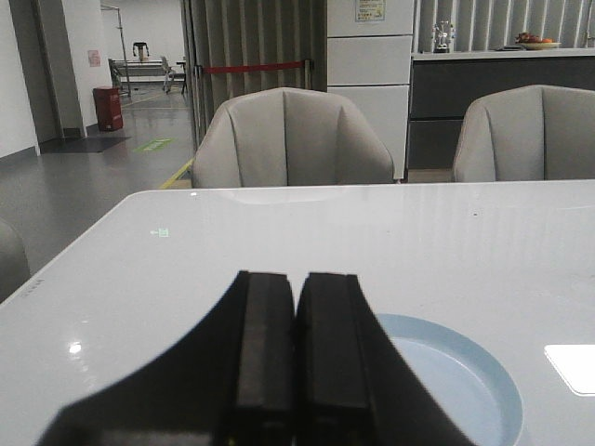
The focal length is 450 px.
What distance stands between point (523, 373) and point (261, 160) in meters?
0.88

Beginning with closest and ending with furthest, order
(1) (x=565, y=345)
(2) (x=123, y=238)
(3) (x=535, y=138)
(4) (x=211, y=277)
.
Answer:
(1) (x=565, y=345), (4) (x=211, y=277), (2) (x=123, y=238), (3) (x=535, y=138)

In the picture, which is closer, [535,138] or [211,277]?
[211,277]

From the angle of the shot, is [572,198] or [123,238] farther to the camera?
[572,198]

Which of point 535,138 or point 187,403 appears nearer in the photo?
point 187,403

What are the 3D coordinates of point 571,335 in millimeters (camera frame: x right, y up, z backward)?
(257, -126, -432)

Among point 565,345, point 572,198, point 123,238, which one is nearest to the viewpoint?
point 565,345

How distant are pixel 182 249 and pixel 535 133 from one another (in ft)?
2.85

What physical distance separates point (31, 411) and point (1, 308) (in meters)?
0.20

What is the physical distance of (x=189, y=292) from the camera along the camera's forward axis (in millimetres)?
534

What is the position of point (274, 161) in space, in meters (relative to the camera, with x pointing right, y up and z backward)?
(-0.062, 0.108, -1.189)

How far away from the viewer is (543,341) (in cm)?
42.7

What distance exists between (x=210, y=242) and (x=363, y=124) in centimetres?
62.3

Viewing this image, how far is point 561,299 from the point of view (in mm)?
493

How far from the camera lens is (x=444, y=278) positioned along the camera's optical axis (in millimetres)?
547

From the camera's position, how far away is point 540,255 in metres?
0.59

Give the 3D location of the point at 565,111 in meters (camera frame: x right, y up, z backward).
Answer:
(0.620, 0.212, -1.067)

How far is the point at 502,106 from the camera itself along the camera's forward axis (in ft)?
3.54

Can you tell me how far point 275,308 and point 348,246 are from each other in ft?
1.80

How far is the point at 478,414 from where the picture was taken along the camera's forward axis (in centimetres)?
34.6

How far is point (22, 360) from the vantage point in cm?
42.4

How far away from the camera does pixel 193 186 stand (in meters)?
1.07
